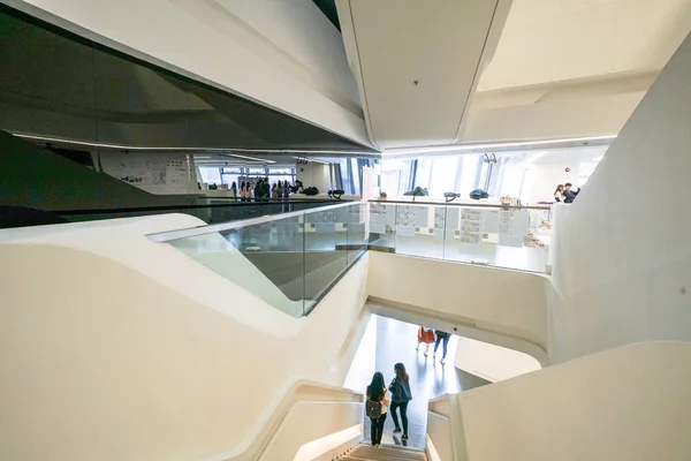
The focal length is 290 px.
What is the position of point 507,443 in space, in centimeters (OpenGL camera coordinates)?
(82, -107, -146)

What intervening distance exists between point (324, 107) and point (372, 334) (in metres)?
7.25

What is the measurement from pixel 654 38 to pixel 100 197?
7.07 meters

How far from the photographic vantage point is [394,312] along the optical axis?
6566 mm

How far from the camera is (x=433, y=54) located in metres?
3.53

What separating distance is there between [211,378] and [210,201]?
5.96 ft

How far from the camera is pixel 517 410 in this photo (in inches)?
59.2

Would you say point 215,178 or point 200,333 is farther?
point 215,178

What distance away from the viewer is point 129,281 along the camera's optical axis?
1.14 meters

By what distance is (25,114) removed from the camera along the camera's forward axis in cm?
143

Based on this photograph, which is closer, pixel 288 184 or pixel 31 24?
pixel 31 24

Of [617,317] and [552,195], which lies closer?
[617,317]

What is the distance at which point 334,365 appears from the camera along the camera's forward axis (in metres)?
4.43

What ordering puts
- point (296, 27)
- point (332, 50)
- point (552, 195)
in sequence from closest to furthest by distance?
1. point (296, 27)
2. point (332, 50)
3. point (552, 195)

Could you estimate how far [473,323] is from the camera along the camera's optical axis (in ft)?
18.7

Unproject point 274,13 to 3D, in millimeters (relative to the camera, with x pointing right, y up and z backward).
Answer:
(-774, 2373, -3160)

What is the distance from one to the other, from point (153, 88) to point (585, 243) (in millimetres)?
3729

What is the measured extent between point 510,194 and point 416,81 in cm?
976

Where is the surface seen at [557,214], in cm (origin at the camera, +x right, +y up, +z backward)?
(286, 21, -389)

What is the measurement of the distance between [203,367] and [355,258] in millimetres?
4208

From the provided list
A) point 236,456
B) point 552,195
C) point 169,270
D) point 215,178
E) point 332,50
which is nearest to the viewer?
point 169,270

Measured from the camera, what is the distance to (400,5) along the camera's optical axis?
9.47 ft

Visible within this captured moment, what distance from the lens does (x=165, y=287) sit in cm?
130
